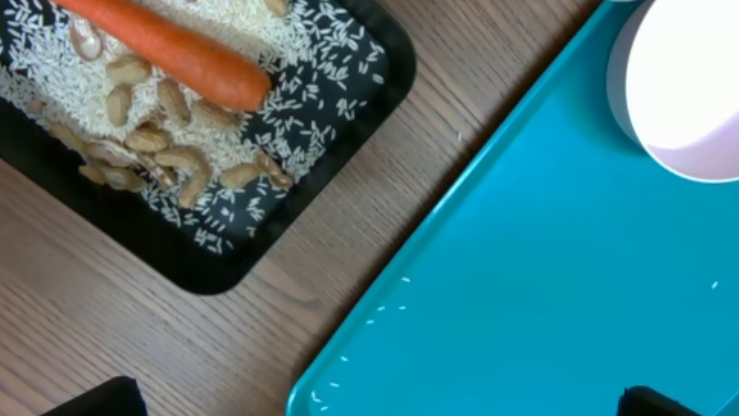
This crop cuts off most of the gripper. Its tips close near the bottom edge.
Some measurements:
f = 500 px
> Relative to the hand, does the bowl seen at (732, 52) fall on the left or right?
right
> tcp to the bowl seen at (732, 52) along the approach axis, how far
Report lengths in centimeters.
about 23.3 centimetres
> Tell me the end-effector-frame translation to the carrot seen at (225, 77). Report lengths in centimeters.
8.2 centimetres to the left, then 3.0 centimetres up, then 19.7 centimetres forward
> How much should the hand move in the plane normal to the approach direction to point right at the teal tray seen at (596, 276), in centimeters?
14.7 centimetres to the right, then 10.6 centimetres down
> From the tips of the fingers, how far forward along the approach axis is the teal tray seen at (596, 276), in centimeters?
about 22.0 centimetres
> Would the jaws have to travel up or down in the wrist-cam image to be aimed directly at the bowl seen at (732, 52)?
up
